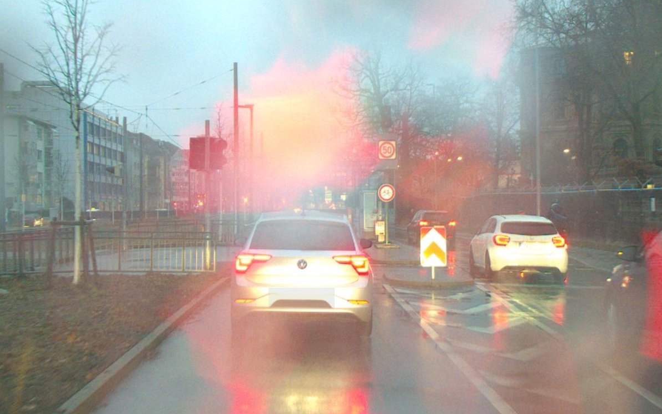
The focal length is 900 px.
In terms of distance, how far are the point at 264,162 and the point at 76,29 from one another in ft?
26.0

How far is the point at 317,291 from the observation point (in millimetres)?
9891

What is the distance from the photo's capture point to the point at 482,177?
60.0 feet

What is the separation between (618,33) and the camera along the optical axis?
45485mm

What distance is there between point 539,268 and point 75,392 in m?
14.3

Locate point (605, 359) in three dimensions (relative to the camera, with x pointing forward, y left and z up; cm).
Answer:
(916, -280, -148)

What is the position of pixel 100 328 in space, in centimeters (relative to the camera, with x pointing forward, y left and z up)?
(1022, 262, -131)

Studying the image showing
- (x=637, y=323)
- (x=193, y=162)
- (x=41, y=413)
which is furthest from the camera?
(x=193, y=162)

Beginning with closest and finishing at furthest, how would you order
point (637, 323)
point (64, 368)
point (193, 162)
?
point (64, 368), point (637, 323), point (193, 162)

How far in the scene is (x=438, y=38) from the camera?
104 ft

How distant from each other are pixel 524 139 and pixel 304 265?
9.51 m

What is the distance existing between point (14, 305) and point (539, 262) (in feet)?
36.0

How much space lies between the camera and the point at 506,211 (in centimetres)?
1823

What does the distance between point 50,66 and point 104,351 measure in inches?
348

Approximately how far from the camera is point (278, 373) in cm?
972

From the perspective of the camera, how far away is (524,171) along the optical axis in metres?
18.2

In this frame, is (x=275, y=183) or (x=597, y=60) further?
(x=597, y=60)

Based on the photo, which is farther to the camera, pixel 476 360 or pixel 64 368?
pixel 476 360

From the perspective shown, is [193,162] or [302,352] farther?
[193,162]

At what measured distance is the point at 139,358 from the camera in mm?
8515

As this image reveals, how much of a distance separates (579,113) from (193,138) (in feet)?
30.1

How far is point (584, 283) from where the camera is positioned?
19411 mm

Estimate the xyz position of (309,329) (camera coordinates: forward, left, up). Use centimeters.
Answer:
(982, 24, -128)
